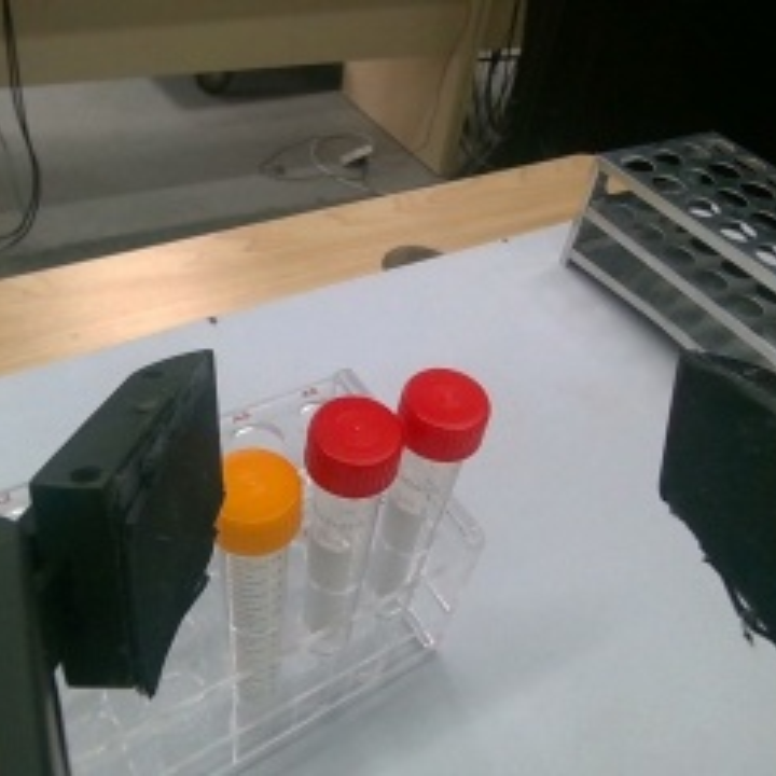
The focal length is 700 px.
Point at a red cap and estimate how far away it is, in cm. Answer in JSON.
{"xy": [354, 428], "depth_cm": 15.1}
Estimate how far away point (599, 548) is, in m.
0.294
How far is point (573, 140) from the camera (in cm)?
142.7
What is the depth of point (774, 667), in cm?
26.4
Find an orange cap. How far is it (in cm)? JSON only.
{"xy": [260, 512], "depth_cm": 14.1}
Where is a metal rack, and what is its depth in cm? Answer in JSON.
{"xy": [722, 247], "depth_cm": 34.4}
